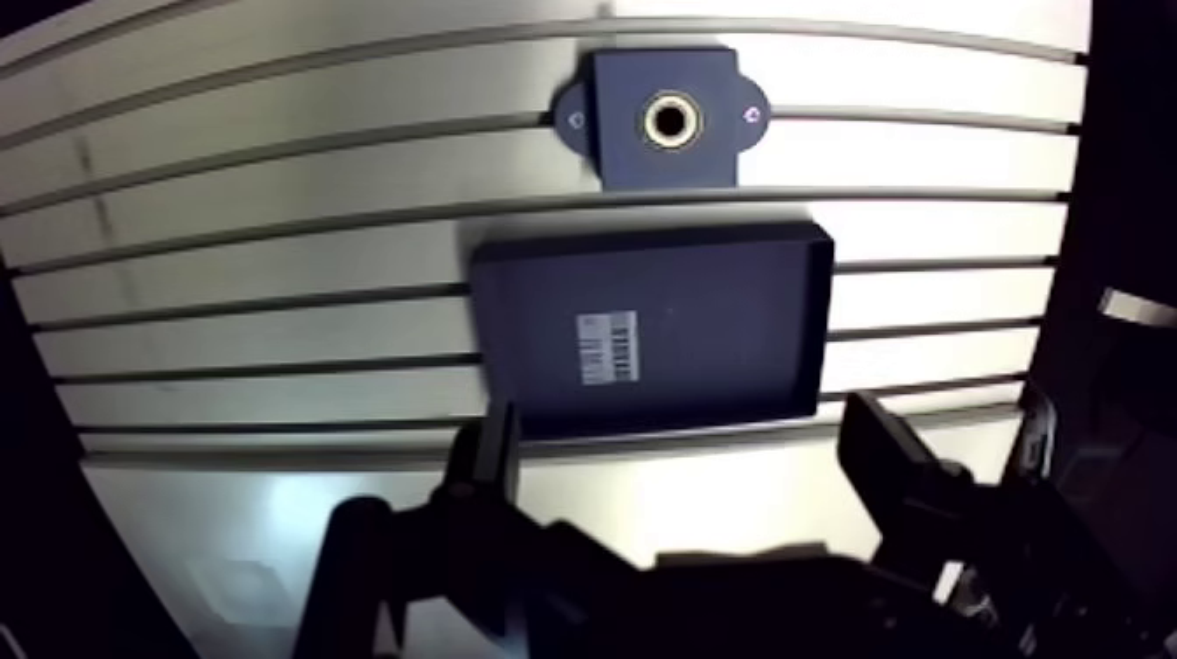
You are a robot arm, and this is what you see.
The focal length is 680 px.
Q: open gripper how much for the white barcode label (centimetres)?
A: 3.6
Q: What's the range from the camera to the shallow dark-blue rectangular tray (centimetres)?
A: 41.7
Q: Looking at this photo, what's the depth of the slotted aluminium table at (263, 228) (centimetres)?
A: 39.2
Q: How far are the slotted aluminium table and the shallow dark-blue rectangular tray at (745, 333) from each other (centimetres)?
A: 31.3
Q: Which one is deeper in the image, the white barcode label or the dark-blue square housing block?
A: white barcode label
